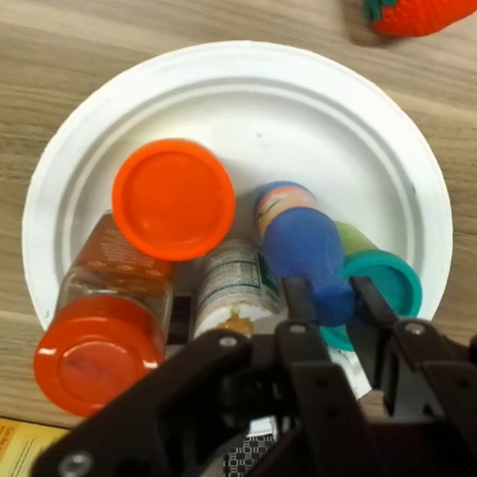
Q1. If a person looks straight into the lens, is the teal-lidded jar @ [393, 279] on their right side relative to the blue bottle @ [304, 240]?
A1. no

Q2. To line the teal-lidded jar @ [393, 279] up horizontally with the blue bottle @ [304, 240] in the image, which way should it not slide, left or right?
A2. right

